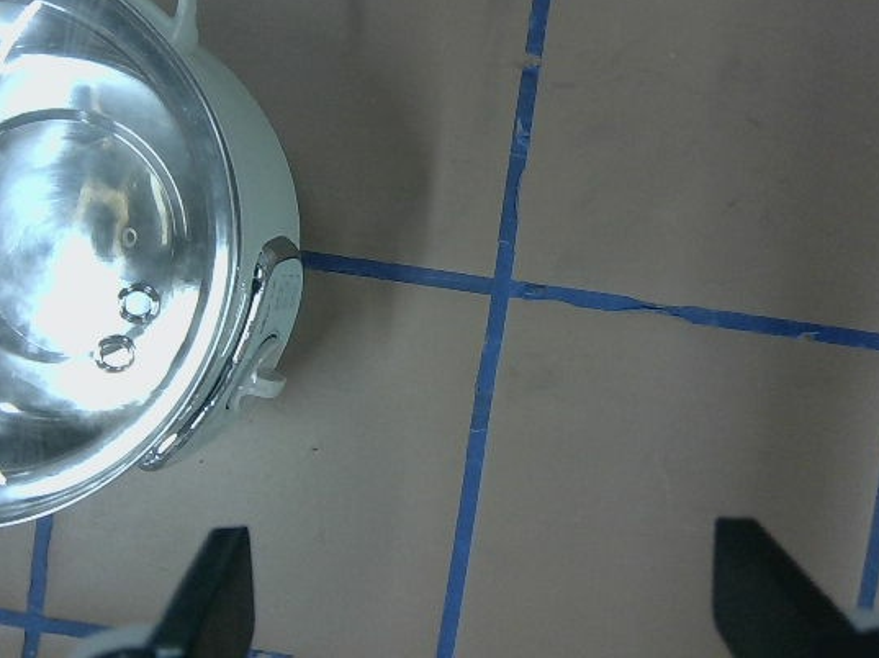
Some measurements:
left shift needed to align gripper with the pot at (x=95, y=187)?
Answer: yes
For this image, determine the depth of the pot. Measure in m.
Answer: approx. 0.399 meters
